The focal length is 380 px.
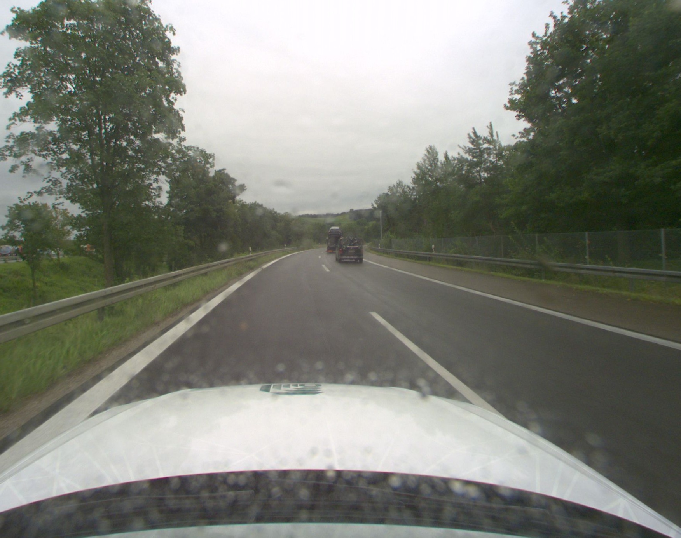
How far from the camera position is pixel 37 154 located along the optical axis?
48.5 feet

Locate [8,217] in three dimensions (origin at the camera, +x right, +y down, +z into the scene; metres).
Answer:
(-29.36, -4.41, 29.08)

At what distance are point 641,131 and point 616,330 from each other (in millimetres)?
10829

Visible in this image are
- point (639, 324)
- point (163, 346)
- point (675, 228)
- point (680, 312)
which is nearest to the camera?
point (163, 346)

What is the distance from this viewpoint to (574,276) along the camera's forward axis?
1551 cm

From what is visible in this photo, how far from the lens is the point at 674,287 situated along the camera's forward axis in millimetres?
11828

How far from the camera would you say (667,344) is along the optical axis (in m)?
6.59

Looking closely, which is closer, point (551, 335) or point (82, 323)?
point (82, 323)

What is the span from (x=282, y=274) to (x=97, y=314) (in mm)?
11980

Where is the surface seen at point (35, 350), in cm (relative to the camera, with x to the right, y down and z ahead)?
(-367, 98, 412)

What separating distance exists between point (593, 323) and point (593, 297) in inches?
170

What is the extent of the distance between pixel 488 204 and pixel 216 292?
24226 millimetres

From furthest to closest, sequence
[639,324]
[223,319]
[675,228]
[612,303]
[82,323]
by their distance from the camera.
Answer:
[675,228] > [612,303] > [639,324] > [223,319] > [82,323]

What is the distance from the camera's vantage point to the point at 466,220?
32.2 metres

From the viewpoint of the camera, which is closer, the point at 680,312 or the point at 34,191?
the point at 680,312

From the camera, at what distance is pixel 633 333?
7264 mm

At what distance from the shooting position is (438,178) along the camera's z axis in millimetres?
35389

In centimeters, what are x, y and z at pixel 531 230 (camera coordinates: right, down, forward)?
(1009, -216, 2217)

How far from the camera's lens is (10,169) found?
537 inches

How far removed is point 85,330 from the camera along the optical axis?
5411mm

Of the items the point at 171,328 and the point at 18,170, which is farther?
the point at 18,170

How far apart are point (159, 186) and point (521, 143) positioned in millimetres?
18620

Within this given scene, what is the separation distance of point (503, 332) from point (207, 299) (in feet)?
23.3
